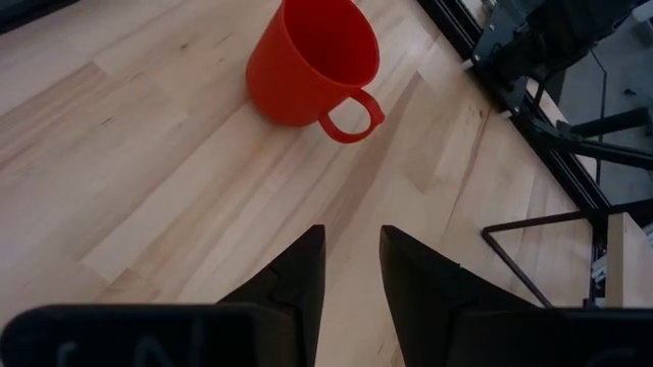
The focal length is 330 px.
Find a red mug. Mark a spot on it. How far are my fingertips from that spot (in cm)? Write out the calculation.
Where the fingertips would meet: at (359, 244), depth ≈ 11.0 cm
Red mug: at (328, 37), depth ≈ 29.0 cm
Ahead = object depth - fingertip depth = 29.0 - 11.0 = 18.0 cm
Right of the fingertips ≈ -1.1 cm
Down from the fingertips ≈ -15.1 cm
Straight-line distance = √(ahead² + right² + down²) = √(18.0² + (-1.1)² + (-15.1)²) = 23.5 cm
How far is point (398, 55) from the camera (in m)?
0.440
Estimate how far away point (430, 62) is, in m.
0.476
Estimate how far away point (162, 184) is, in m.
0.239
